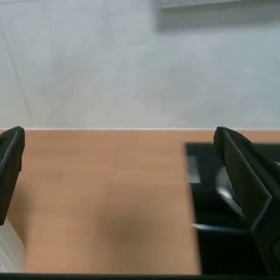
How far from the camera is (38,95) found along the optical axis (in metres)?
0.759

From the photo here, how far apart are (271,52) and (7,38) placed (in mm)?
700

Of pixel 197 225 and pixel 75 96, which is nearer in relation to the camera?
pixel 197 225

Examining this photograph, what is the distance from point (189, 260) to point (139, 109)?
442 mm

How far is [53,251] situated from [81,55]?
50.3 centimetres

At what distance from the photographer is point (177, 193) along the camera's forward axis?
2.050 feet

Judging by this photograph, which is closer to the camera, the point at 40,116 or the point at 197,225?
the point at 197,225

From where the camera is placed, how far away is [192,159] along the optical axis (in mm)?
720

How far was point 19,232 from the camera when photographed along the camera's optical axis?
536mm

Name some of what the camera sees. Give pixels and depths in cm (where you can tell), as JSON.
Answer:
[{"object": "holder", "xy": [6, 241]}, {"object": "stove", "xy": [209, 204], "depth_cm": 59.3}]

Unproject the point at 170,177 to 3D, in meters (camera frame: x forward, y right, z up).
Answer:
(0.668, 0.076, -0.096)

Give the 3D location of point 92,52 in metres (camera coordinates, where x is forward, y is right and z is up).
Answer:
(0.685, -0.132, 0.241)

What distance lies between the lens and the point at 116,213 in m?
0.578

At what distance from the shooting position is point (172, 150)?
75.6 cm

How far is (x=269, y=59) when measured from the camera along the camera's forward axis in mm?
696

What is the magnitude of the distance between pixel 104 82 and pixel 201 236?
47.1cm

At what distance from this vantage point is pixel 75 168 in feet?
2.324
